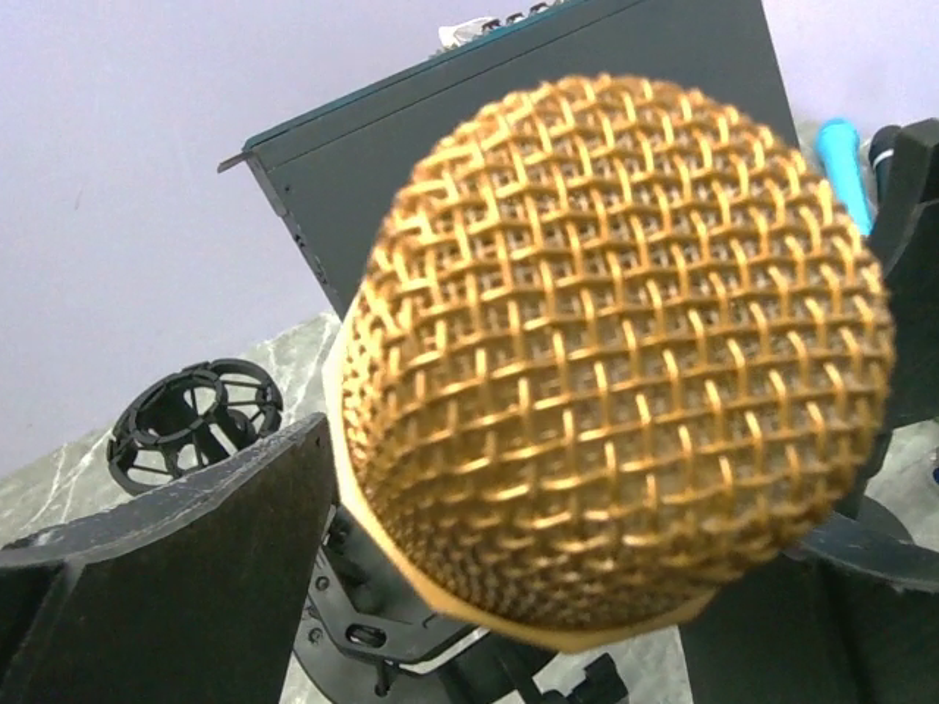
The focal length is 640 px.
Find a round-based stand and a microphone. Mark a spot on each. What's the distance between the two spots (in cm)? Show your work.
Round-based stand: pixel (197, 433), depth ≈ 33.6 cm
Microphone: pixel (612, 358), depth ≈ 7.9 cm
Gap in the image plane ≈ 18.7 cm
Depth gap = 33.6 - 7.9 = 25.7 cm
Total distance = sqrt(gap in the image plane^2 + depth gap^2) = sqrt(18.7^2 + 25.7^2) = 31.8 cm
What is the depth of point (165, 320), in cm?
65.7
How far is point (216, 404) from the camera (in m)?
0.34
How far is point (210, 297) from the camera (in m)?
0.67
